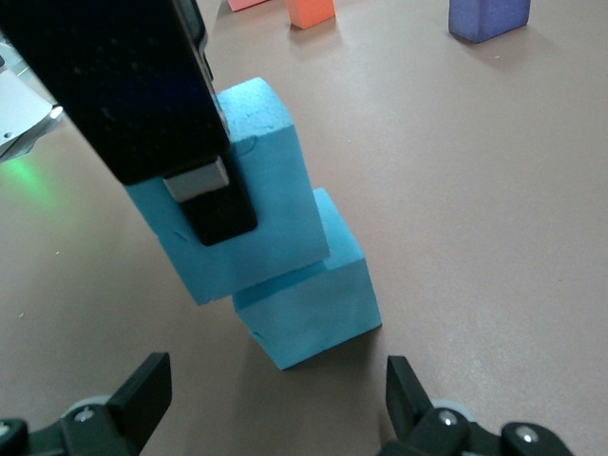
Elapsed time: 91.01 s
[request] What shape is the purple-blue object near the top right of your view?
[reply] It is a box-like block with flat faces and straight edges.
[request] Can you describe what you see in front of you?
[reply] Two light blue blocks are near the middle of the view, one overlapping the other, with a dark gripper-like device reaching over the upper one. Orange, pink and purple-blue blocks are partly visible along the top edge. Two black gripper fingers show at the bottom, and there is a faint green glow on the left.
[request] Camera-to-surface at x=180, y=383 range? In mm, please.
[reply] 219
[request] camera-to-surface at x=463, y=106 minus camera-to-blue block at x=277, y=217? In mm, please.
[reply] 191
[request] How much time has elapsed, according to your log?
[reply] 91.01 s
[request] From the viewpoint of this shot, is the surface at x=580, y=335 under 300 millimetres away? (yes/no)
[reply] yes
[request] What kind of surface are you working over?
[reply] A smooth, plain brownish-grey surface
